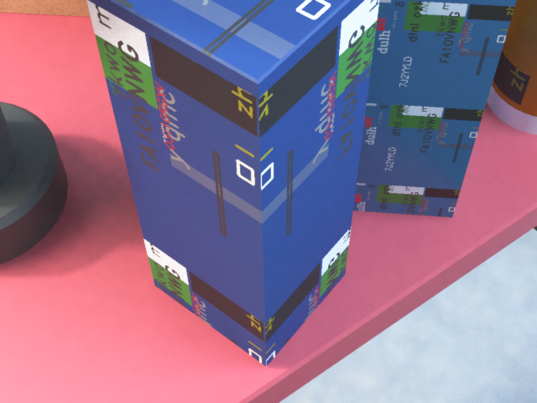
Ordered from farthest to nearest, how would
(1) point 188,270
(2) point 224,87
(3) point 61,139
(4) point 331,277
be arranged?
1. (3) point 61,139
2. (4) point 331,277
3. (1) point 188,270
4. (2) point 224,87

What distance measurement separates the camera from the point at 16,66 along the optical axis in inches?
20.86

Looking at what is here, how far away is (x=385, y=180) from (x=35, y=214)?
0.607ft

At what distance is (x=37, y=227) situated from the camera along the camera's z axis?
0.437 metres

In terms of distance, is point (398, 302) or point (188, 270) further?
point (398, 302)

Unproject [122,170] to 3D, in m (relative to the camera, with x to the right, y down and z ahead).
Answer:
(-0.086, -0.018, 0.478)

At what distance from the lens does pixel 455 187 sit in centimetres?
43.3

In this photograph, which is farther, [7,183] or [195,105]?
[7,183]

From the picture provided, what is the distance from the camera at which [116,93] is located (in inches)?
12.22

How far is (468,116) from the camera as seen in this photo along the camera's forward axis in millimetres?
389

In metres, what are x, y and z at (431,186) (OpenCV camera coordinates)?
(0.087, -0.008, 0.435)

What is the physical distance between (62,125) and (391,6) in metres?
0.240

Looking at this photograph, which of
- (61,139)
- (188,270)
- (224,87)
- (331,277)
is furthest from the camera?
(61,139)

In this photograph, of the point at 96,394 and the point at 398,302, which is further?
the point at 398,302

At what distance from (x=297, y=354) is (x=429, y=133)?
12.7 cm

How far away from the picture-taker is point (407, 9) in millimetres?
341

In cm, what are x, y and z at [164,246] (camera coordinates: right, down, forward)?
(-4.9, 2.1, 38.4)

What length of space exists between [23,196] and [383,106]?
0.622ft

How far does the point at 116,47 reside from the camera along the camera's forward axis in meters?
0.286

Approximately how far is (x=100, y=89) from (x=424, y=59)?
0.768 feet

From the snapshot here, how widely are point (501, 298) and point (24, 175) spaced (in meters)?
1.195

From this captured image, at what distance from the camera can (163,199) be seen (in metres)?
0.348

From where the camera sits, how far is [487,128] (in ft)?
1.623
